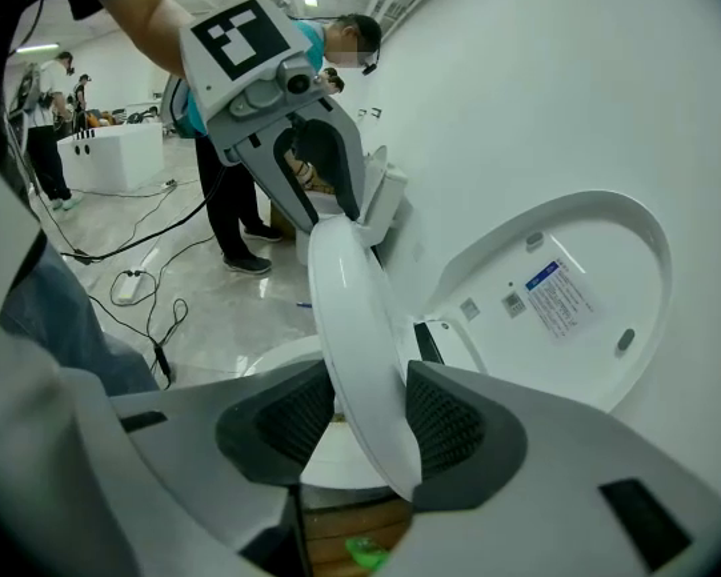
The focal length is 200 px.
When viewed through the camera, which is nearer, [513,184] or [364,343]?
[364,343]

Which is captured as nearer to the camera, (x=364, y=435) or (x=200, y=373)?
(x=364, y=435)

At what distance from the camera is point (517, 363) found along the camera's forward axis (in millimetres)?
340

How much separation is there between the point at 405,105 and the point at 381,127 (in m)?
0.556

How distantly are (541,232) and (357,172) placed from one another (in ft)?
1.395

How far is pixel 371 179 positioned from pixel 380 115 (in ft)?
5.211

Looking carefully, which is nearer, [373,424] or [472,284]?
[373,424]

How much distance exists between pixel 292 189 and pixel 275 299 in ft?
3.450

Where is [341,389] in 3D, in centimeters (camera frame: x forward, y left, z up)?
(9.5, 0.9, -5.0)

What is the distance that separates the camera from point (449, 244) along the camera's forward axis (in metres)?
0.757

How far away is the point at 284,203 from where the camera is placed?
0.145 meters

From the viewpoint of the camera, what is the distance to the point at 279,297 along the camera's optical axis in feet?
3.643

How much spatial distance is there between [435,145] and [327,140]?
3.474ft

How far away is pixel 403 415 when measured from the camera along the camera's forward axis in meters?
0.096

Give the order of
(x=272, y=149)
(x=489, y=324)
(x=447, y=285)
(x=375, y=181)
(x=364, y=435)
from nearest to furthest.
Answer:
(x=364, y=435) < (x=272, y=149) < (x=489, y=324) < (x=447, y=285) < (x=375, y=181)

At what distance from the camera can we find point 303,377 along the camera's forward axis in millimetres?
81

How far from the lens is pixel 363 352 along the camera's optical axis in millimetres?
100

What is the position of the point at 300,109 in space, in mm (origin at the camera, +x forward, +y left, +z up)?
(125, 52, 144)

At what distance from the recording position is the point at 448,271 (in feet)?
1.598

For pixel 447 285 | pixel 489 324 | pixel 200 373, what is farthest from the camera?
pixel 200 373

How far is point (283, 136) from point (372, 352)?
0.171 metres

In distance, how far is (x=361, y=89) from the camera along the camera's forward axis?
2.919m

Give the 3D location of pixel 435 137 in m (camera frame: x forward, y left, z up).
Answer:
(0.886, -0.407, 0.827)
